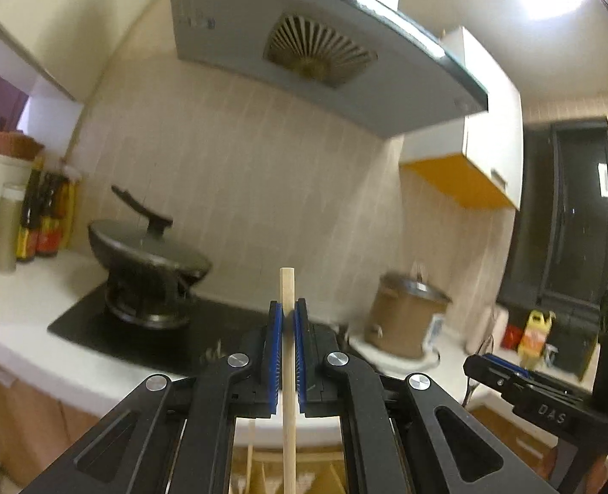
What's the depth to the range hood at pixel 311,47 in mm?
574 mm.

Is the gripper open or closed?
The gripper is closed around a thin pale stick.

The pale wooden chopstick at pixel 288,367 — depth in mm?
119 mm.

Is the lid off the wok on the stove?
No, it's on the wok.

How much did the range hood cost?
The photo can't tell its price.

